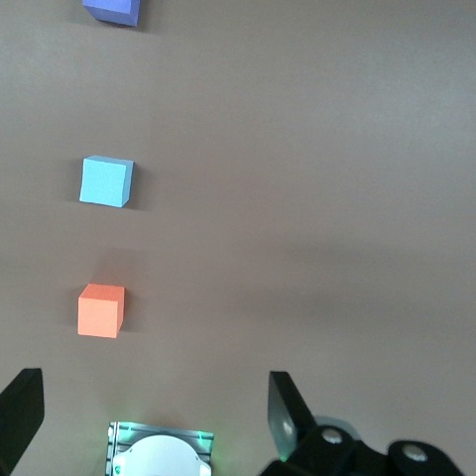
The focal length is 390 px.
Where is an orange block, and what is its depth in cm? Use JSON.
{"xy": [102, 311], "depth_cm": 58.3}
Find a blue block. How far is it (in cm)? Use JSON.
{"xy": [106, 181], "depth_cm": 52.3}
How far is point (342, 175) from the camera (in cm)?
57.8
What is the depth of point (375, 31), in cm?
52.4
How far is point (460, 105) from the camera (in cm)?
54.8
